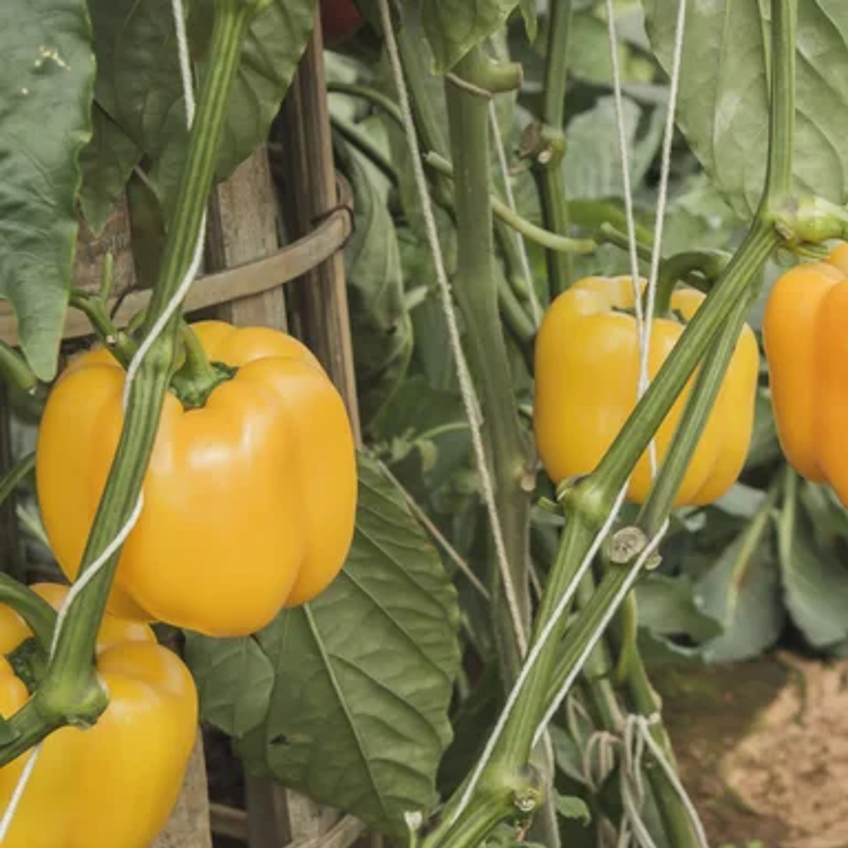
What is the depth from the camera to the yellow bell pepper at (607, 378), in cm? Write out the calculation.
Edges: (628, 276), (630, 501)
Actual size across the view ≈ 7.4 cm
Size in the image = √((630 − 628)² + (501 − 276)²) = 225 px
Focal length ≈ 4090 px
Distance = focal length × actual size ÷ size in the image = 4090 × 7.4 ÷ 225 = 134.5 cm
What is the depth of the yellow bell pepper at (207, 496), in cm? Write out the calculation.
Edges: (35, 478), (358, 478)
Actual size across the view ≈ 9.2 cm
Size in the image = 358 − 35 = 323 px
Distance = focal length × actual size ÷ size in the image = 4090 × 9.2 ÷ 323 = 116.5 cm
